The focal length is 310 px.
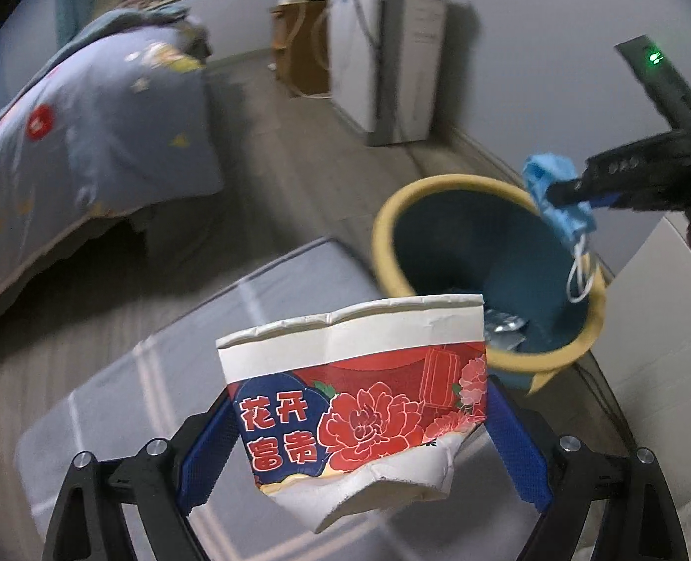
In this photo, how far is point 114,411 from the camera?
213 mm

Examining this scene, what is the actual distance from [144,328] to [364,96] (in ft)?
2.82

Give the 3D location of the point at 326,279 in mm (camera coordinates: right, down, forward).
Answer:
(-19, -2, 294)

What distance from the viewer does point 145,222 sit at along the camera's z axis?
0.51m

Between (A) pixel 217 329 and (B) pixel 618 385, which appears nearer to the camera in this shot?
(A) pixel 217 329

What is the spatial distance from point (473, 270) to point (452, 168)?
1.725 feet

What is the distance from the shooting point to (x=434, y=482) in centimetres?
8.0

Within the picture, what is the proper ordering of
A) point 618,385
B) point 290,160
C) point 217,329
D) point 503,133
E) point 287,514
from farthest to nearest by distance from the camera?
1. point 290,160
2. point 503,133
3. point 618,385
4. point 217,329
5. point 287,514

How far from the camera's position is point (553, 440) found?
0.06 metres

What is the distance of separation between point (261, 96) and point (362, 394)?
164.9 cm

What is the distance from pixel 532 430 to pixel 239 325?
0.25 m

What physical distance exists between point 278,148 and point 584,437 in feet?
3.67

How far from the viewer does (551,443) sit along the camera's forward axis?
0.202 ft

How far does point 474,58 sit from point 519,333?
2.580ft

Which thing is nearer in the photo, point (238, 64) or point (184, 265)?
point (184, 265)

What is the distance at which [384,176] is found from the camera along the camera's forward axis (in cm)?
80.9

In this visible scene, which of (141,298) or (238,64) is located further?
(238,64)

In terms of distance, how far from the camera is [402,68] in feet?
2.36

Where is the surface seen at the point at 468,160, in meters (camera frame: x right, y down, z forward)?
(0.385, -0.390, 0.869)

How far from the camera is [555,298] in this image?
327 mm

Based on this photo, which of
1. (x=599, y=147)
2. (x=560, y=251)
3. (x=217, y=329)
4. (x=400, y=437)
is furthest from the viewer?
(x=599, y=147)

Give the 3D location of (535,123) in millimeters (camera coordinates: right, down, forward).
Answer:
(459, -401, 573)

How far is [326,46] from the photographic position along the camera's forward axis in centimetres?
108.9
